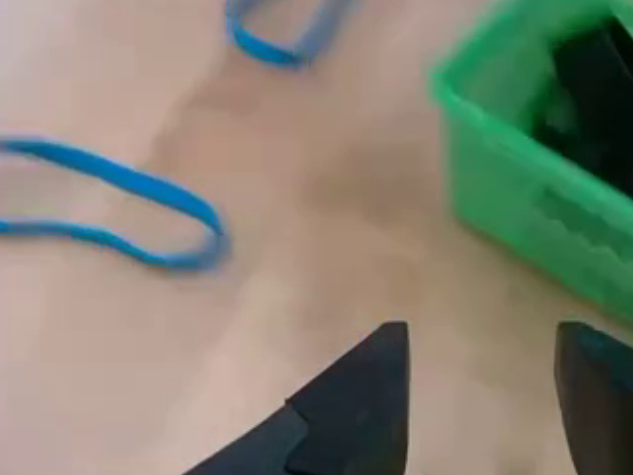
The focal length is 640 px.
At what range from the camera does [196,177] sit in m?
0.20

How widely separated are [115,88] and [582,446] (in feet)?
0.60

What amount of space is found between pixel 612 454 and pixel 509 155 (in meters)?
0.09

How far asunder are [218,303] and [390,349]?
99 millimetres

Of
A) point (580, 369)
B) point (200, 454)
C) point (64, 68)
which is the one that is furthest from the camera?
point (64, 68)

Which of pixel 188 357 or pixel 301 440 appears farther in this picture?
pixel 188 357

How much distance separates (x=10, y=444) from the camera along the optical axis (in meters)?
0.16

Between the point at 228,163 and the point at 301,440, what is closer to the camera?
the point at 301,440

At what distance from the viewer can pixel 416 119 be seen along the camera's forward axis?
218 mm

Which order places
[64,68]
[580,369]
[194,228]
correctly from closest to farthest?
[580,369]
[194,228]
[64,68]

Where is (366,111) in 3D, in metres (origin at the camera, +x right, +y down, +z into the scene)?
(0.018, -0.043, 0.219)

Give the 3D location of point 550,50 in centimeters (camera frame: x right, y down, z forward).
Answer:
(7.3, -5.9, 19.3)

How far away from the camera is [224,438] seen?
0.17m

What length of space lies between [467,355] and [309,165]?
7.8 centimetres

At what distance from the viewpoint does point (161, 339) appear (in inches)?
7.01

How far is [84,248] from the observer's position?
190mm

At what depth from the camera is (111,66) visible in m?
0.22

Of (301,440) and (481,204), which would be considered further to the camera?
(481,204)

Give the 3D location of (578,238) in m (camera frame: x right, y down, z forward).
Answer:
(0.069, 0.000, 0.160)

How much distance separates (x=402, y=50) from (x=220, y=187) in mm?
86

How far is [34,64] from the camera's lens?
221 millimetres

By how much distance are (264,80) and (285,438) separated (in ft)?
0.57

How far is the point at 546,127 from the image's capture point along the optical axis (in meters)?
0.20
